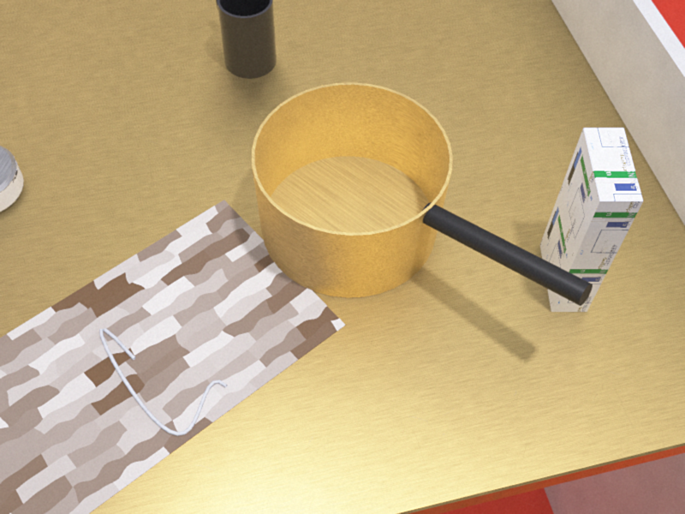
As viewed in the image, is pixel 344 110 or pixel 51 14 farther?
pixel 51 14

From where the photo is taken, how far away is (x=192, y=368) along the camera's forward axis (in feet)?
2.702

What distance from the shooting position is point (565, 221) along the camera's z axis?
81.8cm

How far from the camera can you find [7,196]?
0.917 meters

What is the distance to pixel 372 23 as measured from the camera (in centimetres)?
111.6

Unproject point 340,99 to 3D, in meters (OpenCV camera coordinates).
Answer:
(-0.002, -0.170, 0.904)

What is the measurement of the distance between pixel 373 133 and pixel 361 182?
57 millimetres

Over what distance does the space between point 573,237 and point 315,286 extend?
26.2 cm

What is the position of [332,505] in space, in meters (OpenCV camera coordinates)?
(-0.009, 0.222, 0.751)

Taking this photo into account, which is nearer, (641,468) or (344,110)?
(344,110)

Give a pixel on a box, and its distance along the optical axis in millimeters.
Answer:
(592, 211), 737 millimeters

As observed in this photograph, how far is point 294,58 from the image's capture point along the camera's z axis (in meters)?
1.075

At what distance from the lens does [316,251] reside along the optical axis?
2.658 ft

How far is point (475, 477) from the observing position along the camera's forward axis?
2.520 feet

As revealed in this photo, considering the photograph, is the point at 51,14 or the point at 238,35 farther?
the point at 51,14

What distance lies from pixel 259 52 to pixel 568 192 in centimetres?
42.7

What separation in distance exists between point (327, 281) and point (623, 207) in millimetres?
296

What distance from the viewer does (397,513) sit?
2.455 ft
